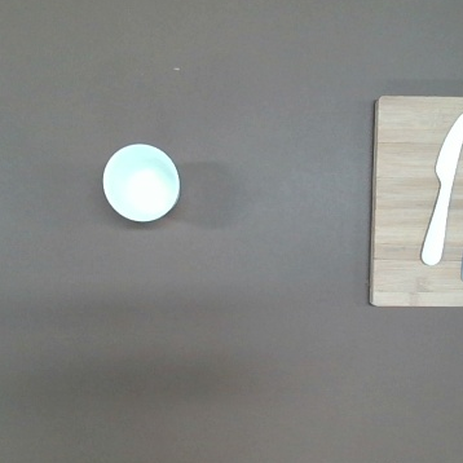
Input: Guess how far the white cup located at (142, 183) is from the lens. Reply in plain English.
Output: The white cup located at (142, 183) lies at roughly 56.9 centimeters from the camera.
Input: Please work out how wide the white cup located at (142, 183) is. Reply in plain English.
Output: The breadth of the white cup located at (142, 183) is about 7.8 centimeters.
